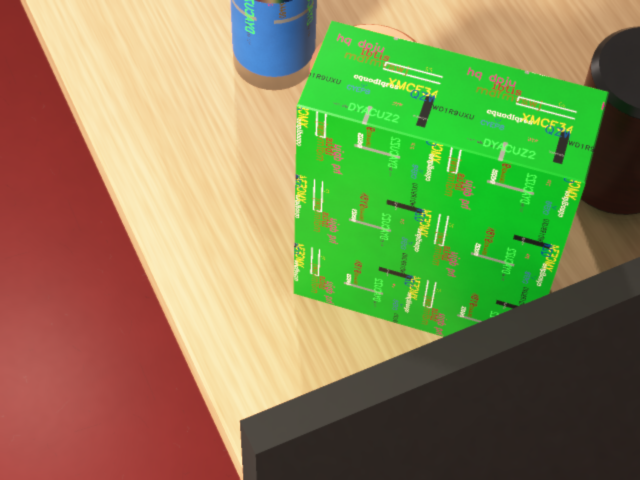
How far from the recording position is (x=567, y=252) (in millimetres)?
904

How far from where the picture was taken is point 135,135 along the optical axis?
94.5 centimetres

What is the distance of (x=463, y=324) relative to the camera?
0.848 m

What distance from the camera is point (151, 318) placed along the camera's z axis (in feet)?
5.382

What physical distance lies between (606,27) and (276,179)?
0.272 m

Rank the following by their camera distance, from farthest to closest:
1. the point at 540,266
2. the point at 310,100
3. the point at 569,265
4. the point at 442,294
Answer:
the point at 569,265 > the point at 442,294 > the point at 540,266 > the point at 310,100

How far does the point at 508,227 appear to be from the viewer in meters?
0.748

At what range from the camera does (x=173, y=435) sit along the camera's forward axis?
5.126 feet

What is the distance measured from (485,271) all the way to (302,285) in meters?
0.131

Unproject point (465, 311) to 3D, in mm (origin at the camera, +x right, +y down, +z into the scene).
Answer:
(87, 43, 834)

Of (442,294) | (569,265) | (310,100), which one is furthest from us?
(569,265)

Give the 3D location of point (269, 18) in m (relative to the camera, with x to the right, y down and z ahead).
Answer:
(-0.033, -0.144, 0.905)

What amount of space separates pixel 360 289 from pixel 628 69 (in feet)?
0.689

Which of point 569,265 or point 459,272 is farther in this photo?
point 569,265

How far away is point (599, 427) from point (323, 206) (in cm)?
25.3

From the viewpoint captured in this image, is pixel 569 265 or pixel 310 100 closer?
pixel 310 100

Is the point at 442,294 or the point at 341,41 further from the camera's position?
the point at 442,294

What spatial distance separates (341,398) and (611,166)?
275 mm

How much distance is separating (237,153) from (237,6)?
0.322 feet

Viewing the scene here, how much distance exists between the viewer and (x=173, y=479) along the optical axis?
1535 mm

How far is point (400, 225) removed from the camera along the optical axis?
2.556 ft

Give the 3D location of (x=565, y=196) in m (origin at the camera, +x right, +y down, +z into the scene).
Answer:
(0.125, -0.022, 0.710)

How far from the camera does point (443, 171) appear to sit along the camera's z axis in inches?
28.52
